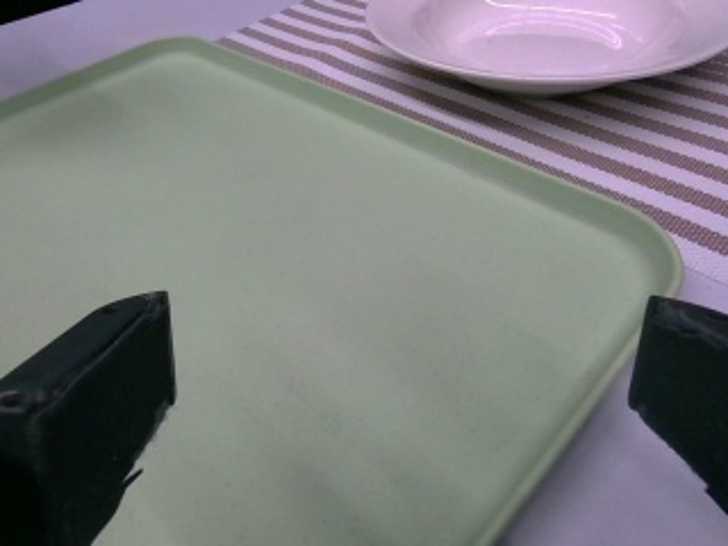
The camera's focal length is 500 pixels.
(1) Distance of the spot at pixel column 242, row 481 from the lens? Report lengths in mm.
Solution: 143
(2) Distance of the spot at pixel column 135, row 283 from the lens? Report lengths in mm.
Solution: 204
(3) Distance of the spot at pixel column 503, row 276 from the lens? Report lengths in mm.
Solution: 188
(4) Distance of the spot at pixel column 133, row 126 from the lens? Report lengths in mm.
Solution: 296
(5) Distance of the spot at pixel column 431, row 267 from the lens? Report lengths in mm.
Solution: 195
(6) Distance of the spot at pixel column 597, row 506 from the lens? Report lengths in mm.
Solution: 133
